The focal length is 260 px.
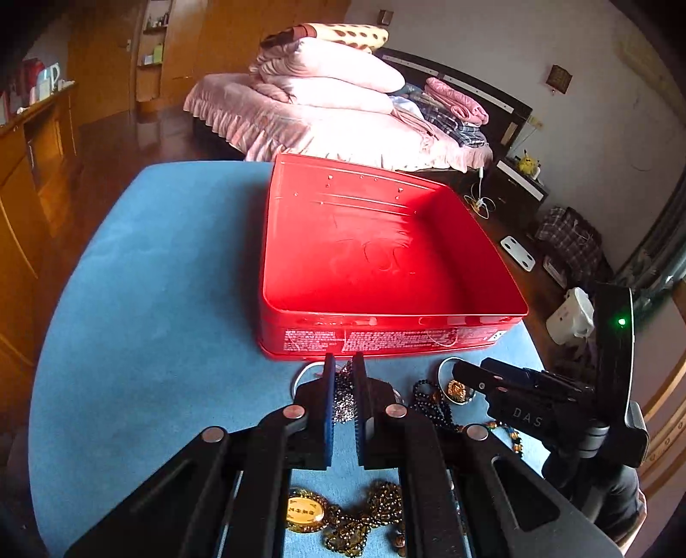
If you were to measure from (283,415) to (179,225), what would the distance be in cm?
27.3

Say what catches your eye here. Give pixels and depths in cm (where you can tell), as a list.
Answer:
- red open tin [386,318]: 16.7 cm
- gold medallion necklace [305,509]
- silver chain necklace [343,401]

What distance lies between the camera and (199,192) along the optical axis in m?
0.298

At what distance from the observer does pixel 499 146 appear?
179.2 centimetres

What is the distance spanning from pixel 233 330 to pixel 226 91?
1552mm

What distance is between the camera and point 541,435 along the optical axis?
0.101 meters

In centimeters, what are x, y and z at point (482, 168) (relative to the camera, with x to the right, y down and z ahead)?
(113.4, -100.6, 175.1)

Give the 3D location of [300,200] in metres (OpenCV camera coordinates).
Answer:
(-0.057, -0.123, 0.336)

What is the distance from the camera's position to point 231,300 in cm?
21.8

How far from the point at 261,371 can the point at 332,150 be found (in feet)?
2.943

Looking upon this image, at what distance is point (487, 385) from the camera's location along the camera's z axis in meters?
0.166

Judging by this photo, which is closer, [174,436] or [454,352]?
[174,436]

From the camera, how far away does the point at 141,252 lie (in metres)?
0.218

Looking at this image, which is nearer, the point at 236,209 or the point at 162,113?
the point at 236,209

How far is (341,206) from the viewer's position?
0.353 metres

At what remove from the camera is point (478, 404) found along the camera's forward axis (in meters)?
0.215

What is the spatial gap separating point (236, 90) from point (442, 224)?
1.360 metres

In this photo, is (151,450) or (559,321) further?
(559,321)
